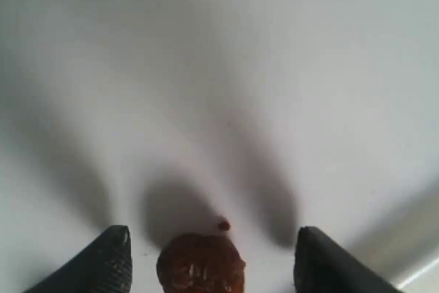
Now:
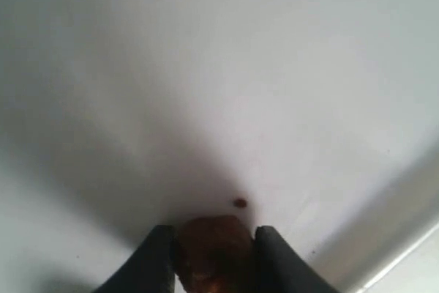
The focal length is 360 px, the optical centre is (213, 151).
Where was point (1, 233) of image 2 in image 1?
[5, 222]
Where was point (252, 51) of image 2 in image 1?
[248, 84]
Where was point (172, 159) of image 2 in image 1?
[165, 175]
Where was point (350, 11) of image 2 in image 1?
[344, 58]
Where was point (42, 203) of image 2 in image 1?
[44, 199]
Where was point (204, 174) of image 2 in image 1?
[193, 193]
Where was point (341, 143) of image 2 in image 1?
[327, 181]
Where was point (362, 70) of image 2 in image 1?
[352, 114]
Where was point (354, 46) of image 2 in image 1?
[345, 90]
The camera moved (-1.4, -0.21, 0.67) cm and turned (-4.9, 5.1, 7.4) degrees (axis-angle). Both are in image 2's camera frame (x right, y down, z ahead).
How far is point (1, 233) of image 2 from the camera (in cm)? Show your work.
Match in image 1: (5, 222)
Lens distortion: small
Corrected for the turn = (5, 222) rotated by (4.9, -5.1, -7.4) degrees = (-26, 223)
Shift in x = -26 - 1 = -27 px
Pixels from centre = -26 - 213 = -239 px
Depth = (focal length * move right - pixels from centre * move ahead) / shift = (360 * (-1.4) - (-239) * 0.67) / (-27) = (-504 - (-160.13)) / (-27) = -343.87 / (-27) = 12.7 cm
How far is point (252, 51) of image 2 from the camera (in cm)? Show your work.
Match in image 1: (248, 84)
Lens distortion: small
Corrected for the turn = (248, 84) rotated by (4.9, -5.1, -7.4) degrees = (205, 50)
Shift in x = 205 - 252 = -47 px
Pixels from centre = 205 - 213 = -8 px
Depth = (focal length * move right - pixels from centre * move ahead) / shift = (360 * (-1.4) - (-8) * 0.67) / (-47) = (-504 - (-5.36)) / (-47) = -498.64 / (-47) = 10.6 cm
